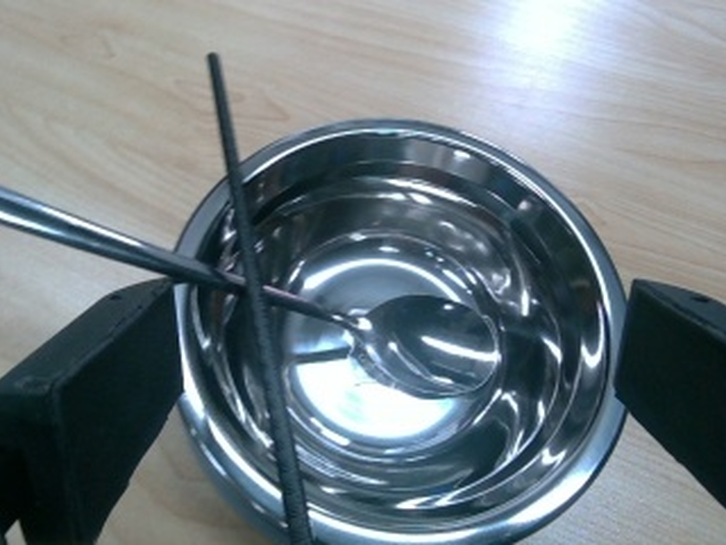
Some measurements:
Which is nearer in depth, the bowl at (x=556, y=228) or the spot at pixel (x=330, y=514)?

spot at pixel (x=330, y=514)

Which is nearer in depth, the spot at pixel (x=352, y=110) or the spot at pixel (x=28, y=294)?

spot at pixel (x=28, y=294)

Which is nearer in depth, the spot at pixel (x=702, y=141) or the spot at pixel (x=532, y=269)?

spot at pixel (x=532, y=269)

Which is nearer in depth, the spot at pixel (x=128, y=46) or the spot at pixel (x=377, y=307)?

spot at pixel (x=377, y=307)

I'd like to know the distance between the bowl at (x=556, y=228) and the spot at pixel (x=532, y=269). (in millimetres) A rough figure will do. Leave out the unit.

18

